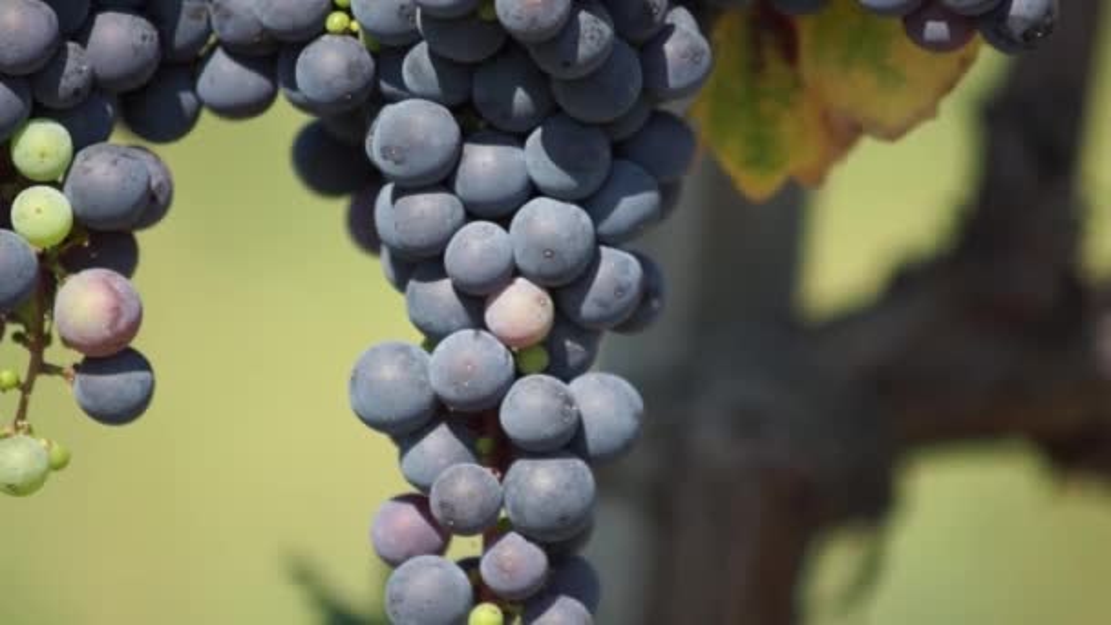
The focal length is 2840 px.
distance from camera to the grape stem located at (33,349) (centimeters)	42.1
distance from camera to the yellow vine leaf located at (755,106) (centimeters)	48.7
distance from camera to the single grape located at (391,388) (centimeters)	42.2
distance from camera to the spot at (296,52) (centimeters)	43.3
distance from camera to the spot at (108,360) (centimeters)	42.3
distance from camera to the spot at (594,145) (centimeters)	42.9
